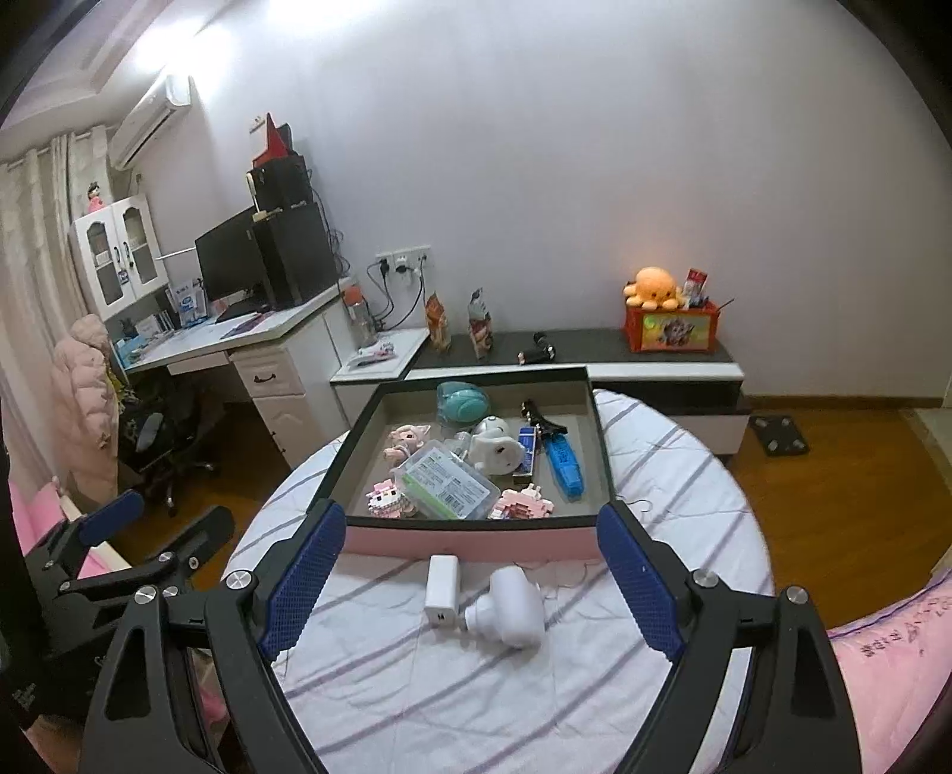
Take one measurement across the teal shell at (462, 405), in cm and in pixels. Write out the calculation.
Real size ≈ 6.5 cm
Opposite edges: (437, 405), (489, 405)
Size in the image = 489 - 437 = 52 px
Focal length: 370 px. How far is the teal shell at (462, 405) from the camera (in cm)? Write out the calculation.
Distance from the camera = focal length * real size / size in the image = 370 * 6.5 / 52 = 46.2 cm
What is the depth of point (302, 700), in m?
0.20
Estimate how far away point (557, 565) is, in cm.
29.2
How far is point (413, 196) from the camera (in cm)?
123.0
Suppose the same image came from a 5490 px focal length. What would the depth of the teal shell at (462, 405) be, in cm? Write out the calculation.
Distance from the camera = focal length * real size / size in the image = 5490 * 6.5 / 52 = 686.2 cm
